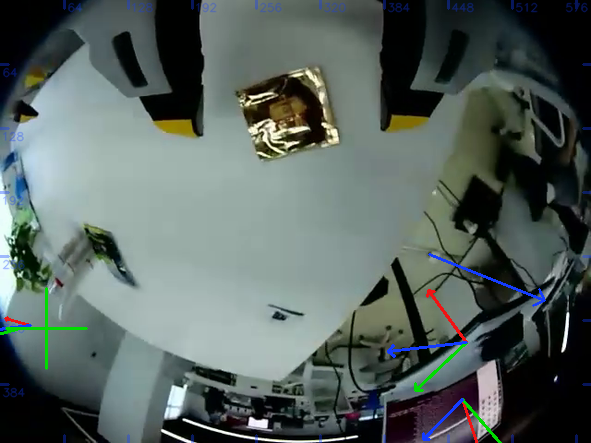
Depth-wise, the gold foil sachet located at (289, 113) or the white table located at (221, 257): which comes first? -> The gold foil sachet
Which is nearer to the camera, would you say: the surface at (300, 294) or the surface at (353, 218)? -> The surface at (353, 218)
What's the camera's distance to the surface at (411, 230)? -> 179mm
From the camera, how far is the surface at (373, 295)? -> 954mm
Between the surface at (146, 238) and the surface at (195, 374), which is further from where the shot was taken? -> The surface at (195, 374)
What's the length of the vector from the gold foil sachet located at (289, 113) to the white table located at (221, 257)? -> 172mm
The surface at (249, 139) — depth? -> 141mm
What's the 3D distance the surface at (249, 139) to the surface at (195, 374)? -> 2584mm
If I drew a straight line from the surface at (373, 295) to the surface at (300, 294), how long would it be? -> 885mm
